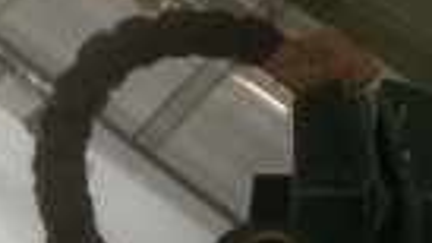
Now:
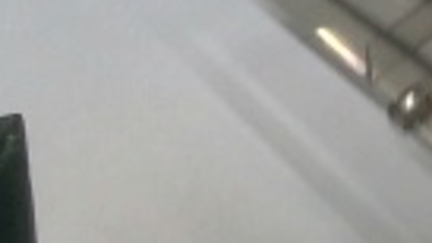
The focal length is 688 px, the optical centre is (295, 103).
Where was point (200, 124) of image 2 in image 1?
out of view
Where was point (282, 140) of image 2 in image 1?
out of view
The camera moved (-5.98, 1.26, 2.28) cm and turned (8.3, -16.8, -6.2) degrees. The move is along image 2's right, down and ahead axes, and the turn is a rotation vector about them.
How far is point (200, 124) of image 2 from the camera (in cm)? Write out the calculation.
In image 1: out of view, so can't triangulate
Estimated depth ≈ 25.3 cm
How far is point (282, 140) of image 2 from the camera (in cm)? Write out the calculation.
In image 1: out of view, so can't triangulate
Estimated depth ≈ 24.5 cm
